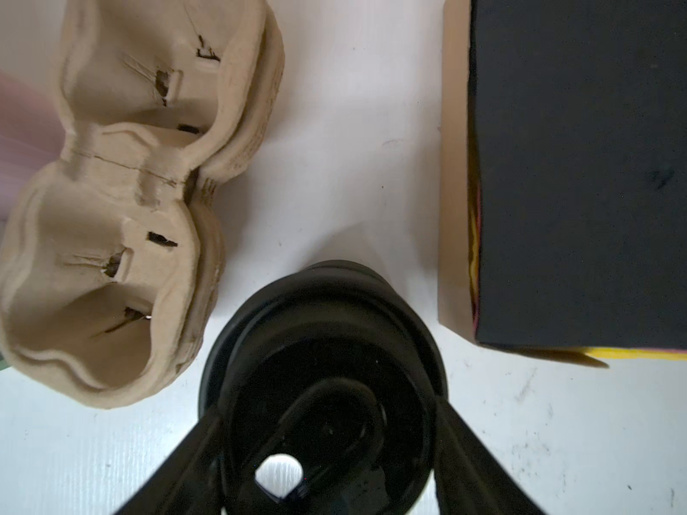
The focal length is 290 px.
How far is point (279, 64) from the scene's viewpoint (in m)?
0.15

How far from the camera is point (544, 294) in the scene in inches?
5.15

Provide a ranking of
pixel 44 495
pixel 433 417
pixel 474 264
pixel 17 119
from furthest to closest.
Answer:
pixel 44 495 > pixel 17 119 > pixel 474 264 > pixel 433 417

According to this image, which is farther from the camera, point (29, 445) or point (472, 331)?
point (29, 445)

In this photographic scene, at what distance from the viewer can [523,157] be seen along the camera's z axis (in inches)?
5.25

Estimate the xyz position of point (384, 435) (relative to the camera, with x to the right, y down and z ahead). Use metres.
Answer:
(0.012, 0.050, 0.089)

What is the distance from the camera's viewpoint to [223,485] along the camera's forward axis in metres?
0.08

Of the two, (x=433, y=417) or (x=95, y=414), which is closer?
(x=433, y=417)

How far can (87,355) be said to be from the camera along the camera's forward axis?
13.7 cm

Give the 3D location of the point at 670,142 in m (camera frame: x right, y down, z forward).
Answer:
(0.144, -0.048, 0.134)

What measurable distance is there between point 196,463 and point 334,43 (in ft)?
0.76

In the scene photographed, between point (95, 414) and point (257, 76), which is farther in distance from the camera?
point (95, 414)

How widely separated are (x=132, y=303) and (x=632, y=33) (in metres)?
0.29

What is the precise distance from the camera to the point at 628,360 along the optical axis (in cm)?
18.8

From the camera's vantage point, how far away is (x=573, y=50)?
0.443 feet

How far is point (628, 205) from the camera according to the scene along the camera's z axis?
0.13 m

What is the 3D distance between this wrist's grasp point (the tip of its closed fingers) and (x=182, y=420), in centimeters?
15.2

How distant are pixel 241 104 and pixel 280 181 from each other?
6.9cm

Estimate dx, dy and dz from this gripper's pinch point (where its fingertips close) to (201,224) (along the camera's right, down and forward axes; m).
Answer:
(-0.065, -0.064, 0.044)

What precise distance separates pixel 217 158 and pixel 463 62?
5.20 inches

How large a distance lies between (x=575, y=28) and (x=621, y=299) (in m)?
0.12

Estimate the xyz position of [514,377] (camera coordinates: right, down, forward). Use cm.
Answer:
(10.7, 7.0, 18.9)

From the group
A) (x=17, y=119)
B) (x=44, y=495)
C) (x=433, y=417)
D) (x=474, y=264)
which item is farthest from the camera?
(x=44, y=495)

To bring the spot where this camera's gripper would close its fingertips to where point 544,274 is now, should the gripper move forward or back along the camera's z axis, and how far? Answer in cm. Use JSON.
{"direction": "forward", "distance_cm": 3.6}

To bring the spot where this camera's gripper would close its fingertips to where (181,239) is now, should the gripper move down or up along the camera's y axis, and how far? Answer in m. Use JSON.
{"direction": "up", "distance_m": 0.056}

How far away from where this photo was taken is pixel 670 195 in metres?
0.13

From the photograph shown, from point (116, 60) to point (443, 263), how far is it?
21.6 cm
